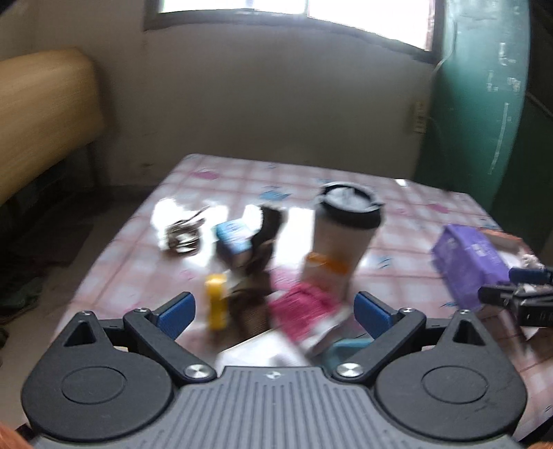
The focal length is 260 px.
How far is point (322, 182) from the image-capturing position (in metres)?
0.582

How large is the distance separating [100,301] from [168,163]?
39.79 inches

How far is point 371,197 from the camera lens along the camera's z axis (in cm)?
28.7

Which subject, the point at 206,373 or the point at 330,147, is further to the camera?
the point at 330,147

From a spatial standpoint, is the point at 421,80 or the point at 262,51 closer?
the point at 262,51

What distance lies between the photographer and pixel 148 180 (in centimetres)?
114.9

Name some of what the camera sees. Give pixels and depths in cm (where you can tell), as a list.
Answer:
- small blue box [233,238]: 34.5 cm
- green cabinet [484,103]
- checked tablecloth [311,176]: 59.9 cm
- black lid [349,215]: 25.2 cm
- yellow tube [216,304]: 23.9 cm

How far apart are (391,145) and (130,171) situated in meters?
1.317

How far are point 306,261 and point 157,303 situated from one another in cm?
17.9

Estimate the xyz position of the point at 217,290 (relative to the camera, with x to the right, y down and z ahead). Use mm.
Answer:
(-56, 50, 238)

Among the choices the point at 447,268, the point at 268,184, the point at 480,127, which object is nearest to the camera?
the point at 447,268

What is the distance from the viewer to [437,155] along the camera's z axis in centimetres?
102.9

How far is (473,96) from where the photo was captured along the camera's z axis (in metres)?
0.709

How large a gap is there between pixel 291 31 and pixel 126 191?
1.091 m

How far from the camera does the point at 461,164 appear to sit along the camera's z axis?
0.871 metres

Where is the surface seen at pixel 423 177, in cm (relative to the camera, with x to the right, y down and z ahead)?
(76.3, -31.5, 116.1)

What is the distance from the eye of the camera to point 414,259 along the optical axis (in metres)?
0.391

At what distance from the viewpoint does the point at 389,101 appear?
1022 millimetres
